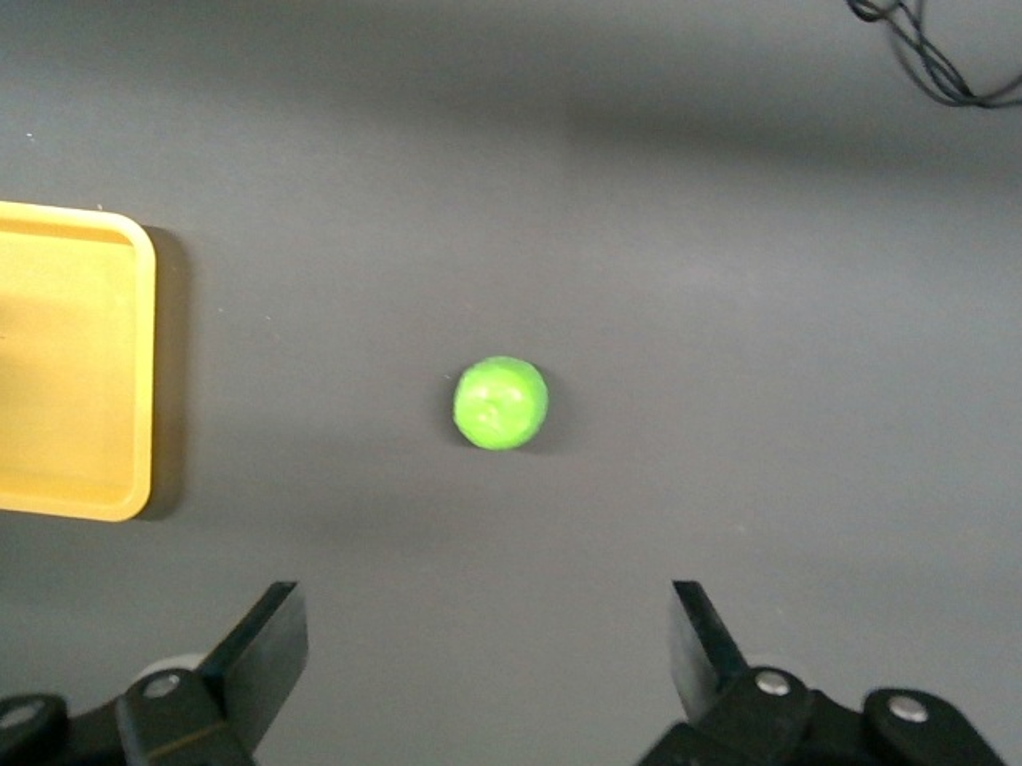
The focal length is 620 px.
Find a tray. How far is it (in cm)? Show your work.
Position in the image: (75, 267)
Edge pixels: (77, 211), (77, 516)
Apparent size = 516 - 211 = 305 px
Real size ≈ 26.3 cm
Depth = focal length * real size / apparent size = 620 * 26.3 / 305 = 53.5 cm
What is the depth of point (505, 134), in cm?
51.3
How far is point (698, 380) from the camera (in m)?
0.53
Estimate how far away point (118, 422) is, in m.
0.55
